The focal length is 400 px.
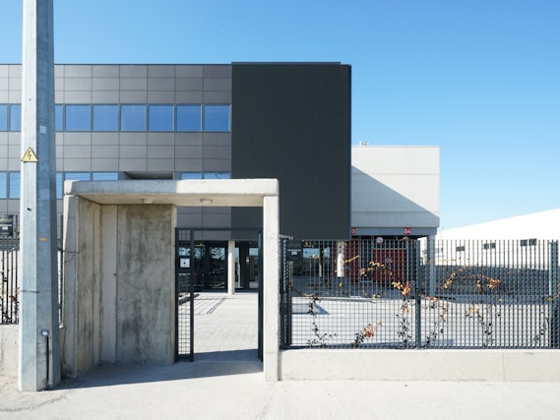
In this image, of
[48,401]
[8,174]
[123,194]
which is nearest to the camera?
[48,401]

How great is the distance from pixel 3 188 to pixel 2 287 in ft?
58.3

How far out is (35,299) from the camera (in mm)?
6319

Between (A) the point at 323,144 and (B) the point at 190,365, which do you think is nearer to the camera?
(B) the point at 190,365

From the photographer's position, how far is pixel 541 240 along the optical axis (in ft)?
24.4

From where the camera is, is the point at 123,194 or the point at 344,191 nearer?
the point at 123,194

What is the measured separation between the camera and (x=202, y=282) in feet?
75.8

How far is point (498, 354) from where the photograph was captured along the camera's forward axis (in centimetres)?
692

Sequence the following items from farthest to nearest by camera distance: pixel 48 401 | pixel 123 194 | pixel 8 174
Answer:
pixel 8 174, pixel 123 194, pixel 48 401

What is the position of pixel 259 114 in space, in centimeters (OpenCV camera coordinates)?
(-115, -532, 2220)

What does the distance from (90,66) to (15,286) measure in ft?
59.8

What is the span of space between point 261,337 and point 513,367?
464 cm

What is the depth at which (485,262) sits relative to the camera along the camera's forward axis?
25.5ft

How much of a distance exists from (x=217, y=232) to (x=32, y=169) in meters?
16.1

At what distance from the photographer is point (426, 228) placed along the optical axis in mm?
28905

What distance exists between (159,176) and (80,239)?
626 inches

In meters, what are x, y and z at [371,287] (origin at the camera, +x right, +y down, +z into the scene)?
(1.78, 1.51, 7.78)

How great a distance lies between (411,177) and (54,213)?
86.4 ft

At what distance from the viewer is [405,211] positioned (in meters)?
28.7

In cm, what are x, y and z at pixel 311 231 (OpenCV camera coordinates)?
(173, 119, 2201)

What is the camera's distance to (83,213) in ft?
23.7

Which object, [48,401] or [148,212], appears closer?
[48,401]

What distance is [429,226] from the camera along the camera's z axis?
94.8 feet
